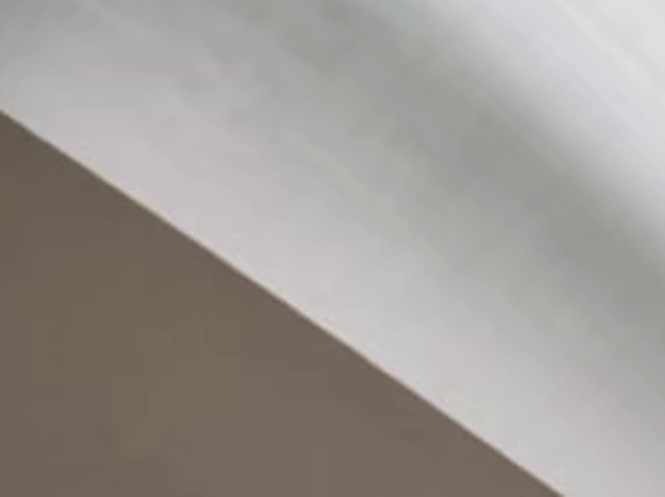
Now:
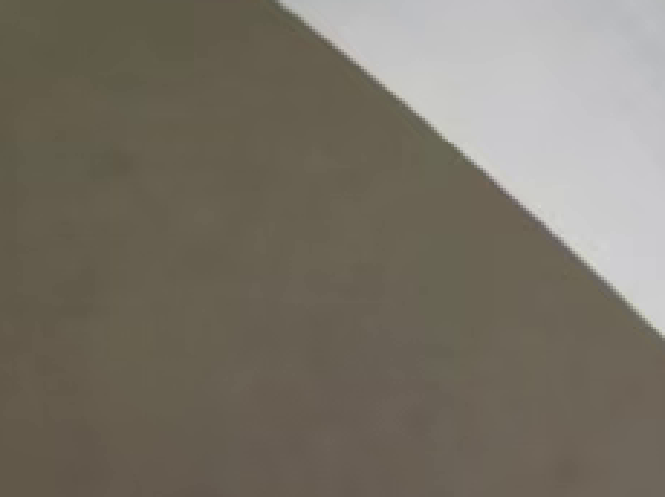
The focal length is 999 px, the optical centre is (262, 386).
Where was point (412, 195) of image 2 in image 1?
[41, 179]
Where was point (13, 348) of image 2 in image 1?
out of view
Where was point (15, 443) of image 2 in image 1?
out of view
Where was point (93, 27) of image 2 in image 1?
out of view
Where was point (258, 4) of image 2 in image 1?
out of view
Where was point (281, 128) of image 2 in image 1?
out of view
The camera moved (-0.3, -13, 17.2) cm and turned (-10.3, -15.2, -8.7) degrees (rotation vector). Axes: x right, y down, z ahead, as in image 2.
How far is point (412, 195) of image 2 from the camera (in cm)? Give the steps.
Same point in image 1: (41, 179)
Lens distortion: too large to triangulate
Depth ≈ 26.0 cm
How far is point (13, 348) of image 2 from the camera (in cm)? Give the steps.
Same point in image 1: out of view, so can't triangulate
Depth ≈ 19.5 cm
